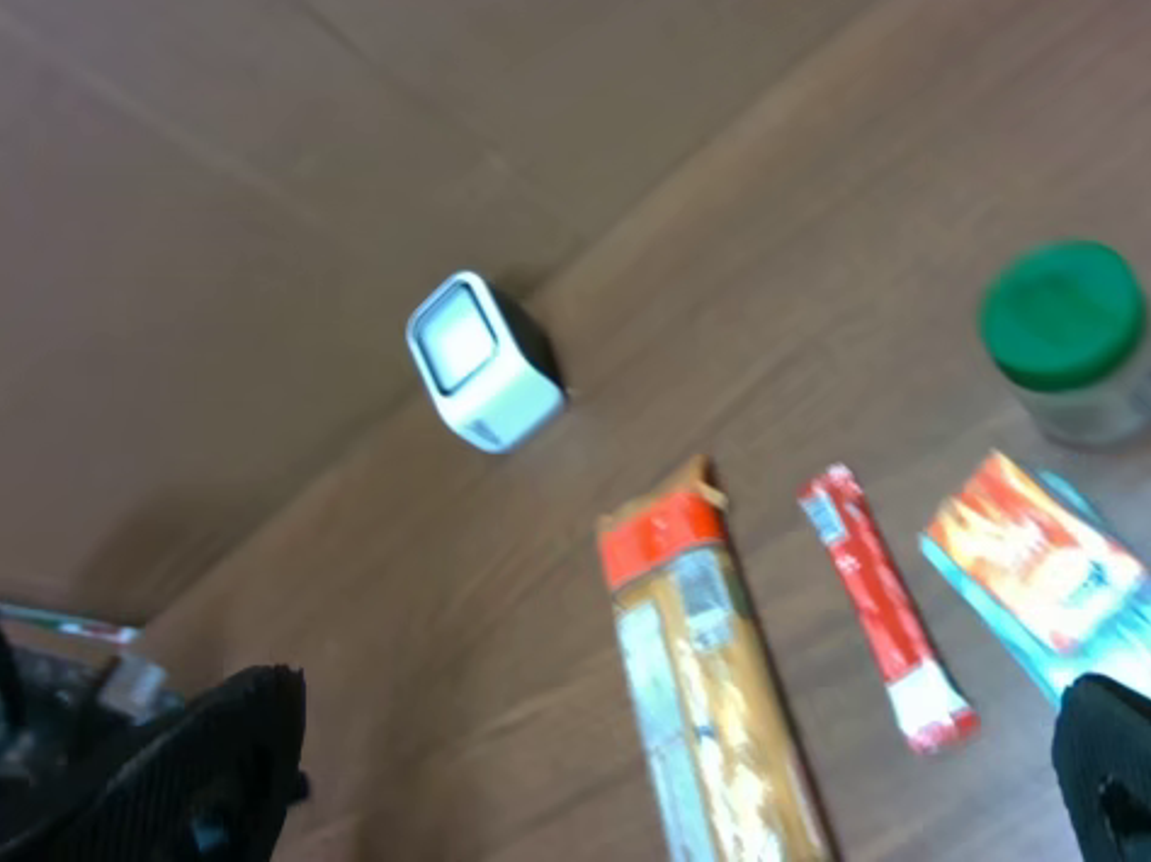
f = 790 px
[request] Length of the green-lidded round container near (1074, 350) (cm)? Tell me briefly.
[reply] The estimate for the length of the green-lidded round container near (1074, 350) is 10.1 cm.
